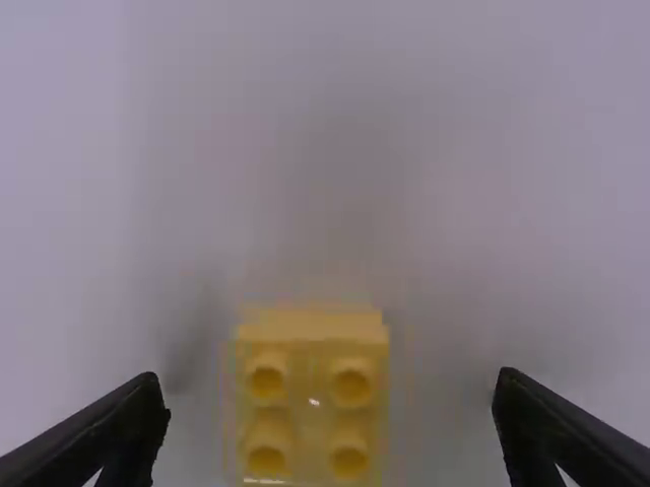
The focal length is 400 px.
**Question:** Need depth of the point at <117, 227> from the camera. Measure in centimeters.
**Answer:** It's 9.5 cm away.

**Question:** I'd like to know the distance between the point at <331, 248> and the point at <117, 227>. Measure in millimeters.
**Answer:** Roughly 52 mm in a straight line.

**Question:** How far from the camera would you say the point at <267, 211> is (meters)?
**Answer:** 0.094 m or so.

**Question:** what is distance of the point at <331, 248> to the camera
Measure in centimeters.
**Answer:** Roughly 9.5 cm from the viewpoint.

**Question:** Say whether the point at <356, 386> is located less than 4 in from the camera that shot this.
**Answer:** Yes

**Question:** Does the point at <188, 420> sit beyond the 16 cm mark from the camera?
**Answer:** No

